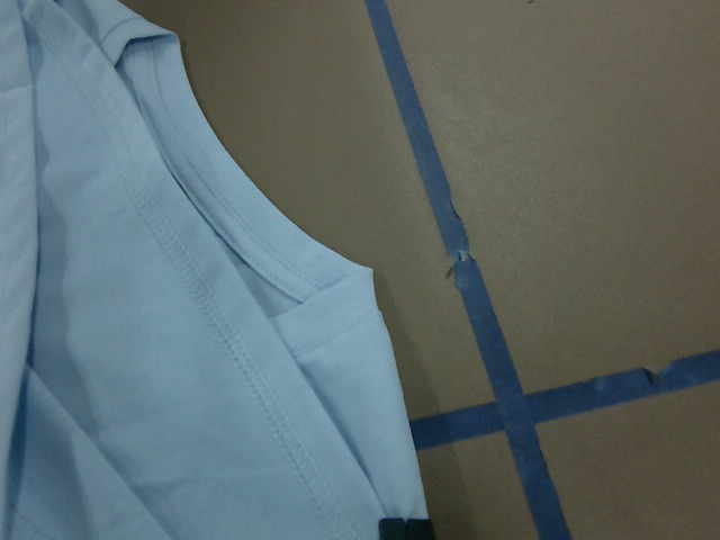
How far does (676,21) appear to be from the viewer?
0.247 meters

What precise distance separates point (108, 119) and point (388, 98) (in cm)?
13.0

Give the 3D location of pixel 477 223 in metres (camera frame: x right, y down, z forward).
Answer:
(0.047, -0.018, 0.209)

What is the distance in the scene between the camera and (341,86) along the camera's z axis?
24.3cm

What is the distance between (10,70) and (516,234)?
259mm

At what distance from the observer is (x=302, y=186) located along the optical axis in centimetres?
22.2

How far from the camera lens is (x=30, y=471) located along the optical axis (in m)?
0.176

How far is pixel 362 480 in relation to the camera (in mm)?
167

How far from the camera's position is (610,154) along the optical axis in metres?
0.219

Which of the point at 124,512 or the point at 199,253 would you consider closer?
the point at 124,512

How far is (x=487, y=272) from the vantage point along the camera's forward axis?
20.0cm

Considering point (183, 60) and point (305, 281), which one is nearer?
point (305, 281)

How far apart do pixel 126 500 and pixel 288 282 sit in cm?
9.1

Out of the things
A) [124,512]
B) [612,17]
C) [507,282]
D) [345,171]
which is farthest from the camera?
[612,17]

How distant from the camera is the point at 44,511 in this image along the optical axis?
0.562 ft

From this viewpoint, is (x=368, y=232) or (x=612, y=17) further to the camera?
(x=612, y=17)

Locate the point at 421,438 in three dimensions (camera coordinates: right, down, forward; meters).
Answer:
(0.020, 0.058, 0.177)

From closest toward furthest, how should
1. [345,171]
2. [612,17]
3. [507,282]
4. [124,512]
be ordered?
[124,512]
[507,282]
[345,171]
[612,17]

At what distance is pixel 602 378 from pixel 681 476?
0.121ft

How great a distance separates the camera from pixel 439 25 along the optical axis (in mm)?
256

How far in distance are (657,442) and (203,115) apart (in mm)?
224

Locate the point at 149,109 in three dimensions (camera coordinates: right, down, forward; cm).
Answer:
(-10.0, -7.5, 24.4)

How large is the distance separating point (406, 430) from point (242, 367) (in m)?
0.063
